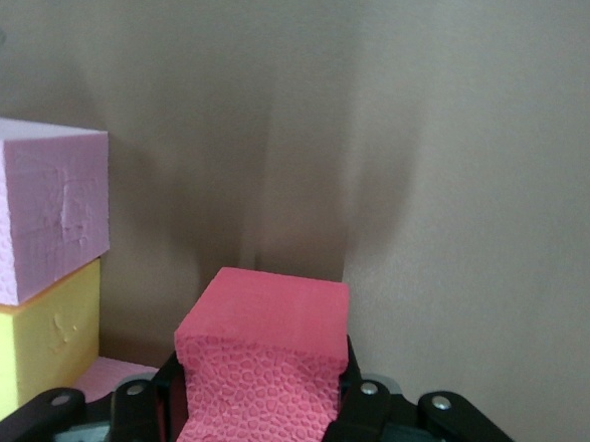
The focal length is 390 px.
* **the pink block at [31, 206] depth from viewpoint:** 13.9 centimeters.
* **greater camera distance (the held red block at [266, 362], the spot at [354, 88]):** The spot at [354, 88].
* **the yellow block at [27, 348] depth from viewpoint:** 15.1 centimeters.
* **farther of the spot at [226, 12] and the spot at [263, 396]:** The spot at [226, 12].
* **d(the yellow block at [27, 348], the pink block at [31, 206]):** 5.8 centimeters.
